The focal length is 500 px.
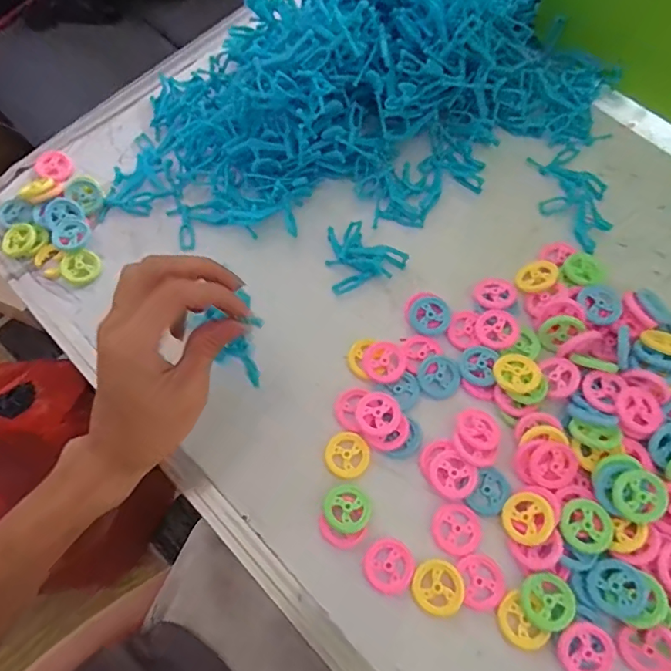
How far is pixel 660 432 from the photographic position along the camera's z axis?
312mm

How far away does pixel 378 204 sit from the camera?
40.5cm

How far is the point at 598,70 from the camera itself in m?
0.424

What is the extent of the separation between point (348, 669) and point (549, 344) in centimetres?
24.0

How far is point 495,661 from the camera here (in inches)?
11.10

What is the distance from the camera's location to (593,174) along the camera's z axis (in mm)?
409

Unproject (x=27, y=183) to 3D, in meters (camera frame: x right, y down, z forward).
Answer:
(-0.265, -0.131, 0.431)

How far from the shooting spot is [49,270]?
0.397 m

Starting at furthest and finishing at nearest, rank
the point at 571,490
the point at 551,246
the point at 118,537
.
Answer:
the point at 118,537 → the point at 551,246 → the point at 571,490

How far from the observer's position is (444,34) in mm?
380

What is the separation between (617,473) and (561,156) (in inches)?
10.36

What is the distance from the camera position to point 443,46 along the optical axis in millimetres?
387

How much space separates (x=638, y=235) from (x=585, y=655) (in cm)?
29.3

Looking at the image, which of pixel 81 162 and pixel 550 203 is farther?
pixel 81 162

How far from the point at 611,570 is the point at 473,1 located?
0.397m

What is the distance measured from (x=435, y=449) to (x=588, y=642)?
0.130 meters

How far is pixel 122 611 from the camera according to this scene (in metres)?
0.463

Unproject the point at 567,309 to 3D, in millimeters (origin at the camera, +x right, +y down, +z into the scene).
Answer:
(159, -18, 342)

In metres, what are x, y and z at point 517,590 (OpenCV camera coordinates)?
(0.106, 0.149, 0.291)

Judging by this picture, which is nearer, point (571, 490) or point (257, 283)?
point (571, 490)

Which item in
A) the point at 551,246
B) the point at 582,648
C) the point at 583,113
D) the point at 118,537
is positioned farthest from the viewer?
the point at 118,537

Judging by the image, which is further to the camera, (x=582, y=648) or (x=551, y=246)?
(x=551, y=246)

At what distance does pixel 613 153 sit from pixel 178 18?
75.3cm
